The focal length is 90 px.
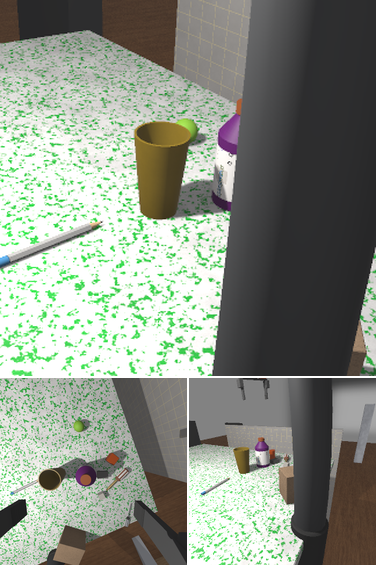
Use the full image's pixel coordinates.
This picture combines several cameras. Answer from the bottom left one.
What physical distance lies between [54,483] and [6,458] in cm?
22.3

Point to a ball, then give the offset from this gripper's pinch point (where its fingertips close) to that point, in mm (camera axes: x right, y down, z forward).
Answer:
(78, 426), offset (-38, -194, 234)

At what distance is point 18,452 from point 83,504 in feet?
1.10

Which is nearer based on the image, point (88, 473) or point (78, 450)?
point (88, 473)

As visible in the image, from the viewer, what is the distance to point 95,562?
1.40m

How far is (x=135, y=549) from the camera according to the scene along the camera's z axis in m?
1.40

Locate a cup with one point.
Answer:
[51,478]

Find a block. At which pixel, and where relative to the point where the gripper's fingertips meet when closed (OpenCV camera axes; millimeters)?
(112,459), offset (80, -81, 249)

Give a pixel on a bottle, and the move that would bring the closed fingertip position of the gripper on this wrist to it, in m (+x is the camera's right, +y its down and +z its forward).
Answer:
[86,477], offset (-0.008, -0.020, 0.163)

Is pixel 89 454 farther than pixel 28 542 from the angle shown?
No

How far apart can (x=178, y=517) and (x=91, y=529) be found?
1.59m

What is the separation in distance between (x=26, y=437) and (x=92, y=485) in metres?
0.32

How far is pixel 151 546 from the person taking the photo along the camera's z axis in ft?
4.63

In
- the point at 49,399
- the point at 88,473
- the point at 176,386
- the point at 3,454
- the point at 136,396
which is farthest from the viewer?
the point at 136,396

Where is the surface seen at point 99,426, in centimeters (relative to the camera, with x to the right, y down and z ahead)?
(2.3, -17.8, 36.7)

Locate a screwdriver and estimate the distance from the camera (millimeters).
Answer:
(118,477), 381 millimeters

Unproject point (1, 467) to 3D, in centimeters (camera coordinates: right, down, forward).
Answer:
(-36.6, -1.8, 37.0)

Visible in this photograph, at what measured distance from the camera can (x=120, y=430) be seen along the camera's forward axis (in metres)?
0.38

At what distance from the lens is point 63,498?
1.340 feet

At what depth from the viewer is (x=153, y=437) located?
0.66m

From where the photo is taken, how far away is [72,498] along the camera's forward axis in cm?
41.1

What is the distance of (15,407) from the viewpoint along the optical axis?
0.34 meters

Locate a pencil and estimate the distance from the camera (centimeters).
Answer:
(24, 487), 38.0 centimeters
